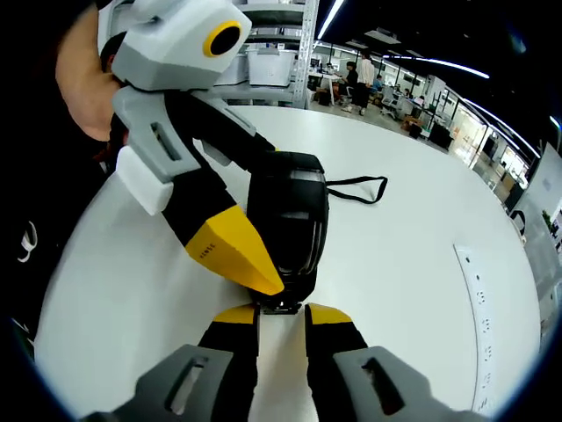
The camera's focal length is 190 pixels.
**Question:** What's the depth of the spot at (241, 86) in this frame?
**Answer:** Looks like 97.2 centimeters.

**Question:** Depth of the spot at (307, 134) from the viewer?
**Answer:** Looks like 34.1 centimeters.

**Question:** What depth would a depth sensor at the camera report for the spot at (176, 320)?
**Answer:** Looks like 10.6 centimeters.

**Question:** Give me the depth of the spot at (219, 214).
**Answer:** 7.0 centimeters.

